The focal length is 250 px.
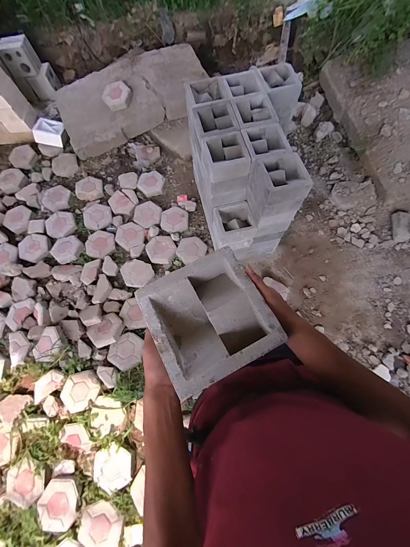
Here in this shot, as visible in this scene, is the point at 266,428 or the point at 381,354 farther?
the point at 381,354

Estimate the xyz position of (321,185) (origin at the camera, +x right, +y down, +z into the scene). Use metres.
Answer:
(0.883, -0.668, 1.861)

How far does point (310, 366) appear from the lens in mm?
430

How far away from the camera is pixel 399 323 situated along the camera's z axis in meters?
1.554

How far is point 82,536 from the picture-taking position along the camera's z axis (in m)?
1.111

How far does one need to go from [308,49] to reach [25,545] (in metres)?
3.519

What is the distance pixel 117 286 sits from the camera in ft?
5.430

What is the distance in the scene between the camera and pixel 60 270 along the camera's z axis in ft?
5.453

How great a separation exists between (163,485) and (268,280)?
4.440ft

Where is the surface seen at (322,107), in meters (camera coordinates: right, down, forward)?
(0.957, -1.356, 2.010)

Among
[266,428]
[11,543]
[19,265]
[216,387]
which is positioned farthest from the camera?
[19,265]

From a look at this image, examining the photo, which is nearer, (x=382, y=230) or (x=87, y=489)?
(x=87, y=489)

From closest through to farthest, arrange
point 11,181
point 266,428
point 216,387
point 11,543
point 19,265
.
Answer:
point 266,428 → point 216,387 → point 11,543 → point 19,265 → point 11,181

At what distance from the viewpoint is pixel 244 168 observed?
3.893 feet

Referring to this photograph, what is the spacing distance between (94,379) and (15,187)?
1.650 m

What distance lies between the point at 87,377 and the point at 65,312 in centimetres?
42.9

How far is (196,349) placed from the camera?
429 millimetres

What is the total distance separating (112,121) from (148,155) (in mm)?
344

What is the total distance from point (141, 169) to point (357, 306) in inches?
74.37

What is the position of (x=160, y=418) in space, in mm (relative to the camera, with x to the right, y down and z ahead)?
(-71, 232, 395)

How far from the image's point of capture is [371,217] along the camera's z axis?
1756 millimetres

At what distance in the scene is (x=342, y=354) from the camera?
1.354 ft

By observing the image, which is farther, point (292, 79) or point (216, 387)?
point (292, 79)
